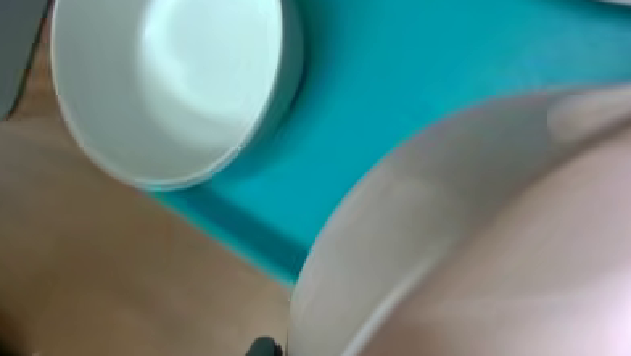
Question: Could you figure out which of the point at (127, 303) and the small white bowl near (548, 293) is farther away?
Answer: the point at (127, 303)

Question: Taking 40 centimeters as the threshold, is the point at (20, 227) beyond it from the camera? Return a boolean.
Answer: false

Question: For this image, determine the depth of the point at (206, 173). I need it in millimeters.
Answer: 204 millimeters

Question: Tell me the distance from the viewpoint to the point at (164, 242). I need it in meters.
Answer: 0.278 meters

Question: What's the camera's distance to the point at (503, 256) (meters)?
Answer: 0.124 meters

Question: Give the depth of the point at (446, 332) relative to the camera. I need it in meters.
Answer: 0.126 meters

